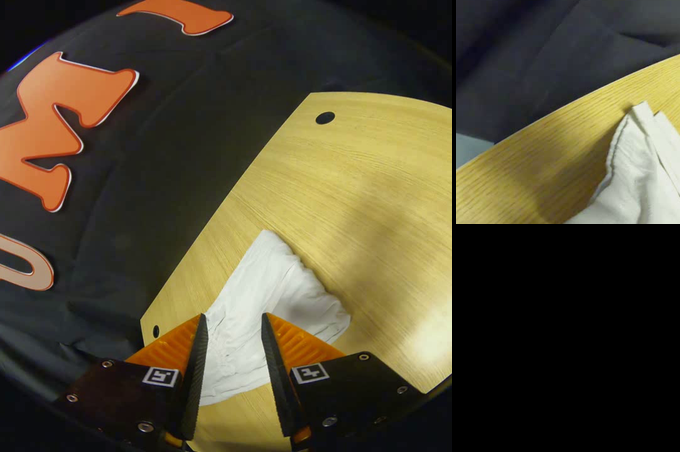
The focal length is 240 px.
<question>Let me know the depth of the white trousers seen at [665, 202].</question>
<answer>19.6 centimetres</answer>
<question>Give me the depth of the spot at [590, 24].</question>
<answer>37.3 centimetres</answer>
<question>What's the distance between the white trousers seen at [665, 202] and the spot at [505, 223]?</question>
<answer>15.4 centimetres</answer>
<question>Of the two, the spot at [480, 56] and the spot at [456, 111], which is closest to the camera?</question>
<answer>the spot at [480, 56]</answer>
<question>I'd like to know the distance between the spot at [543, 112] and the spot at [590, 24].</question>
<answer>23.4 centimetres</answer>
<question>Looking at this photo, is the spot at [574, 71] or the spot at [505, 223] farther from where the picture was taken?</question>
<answer>the spot at [574, 71]</answer>
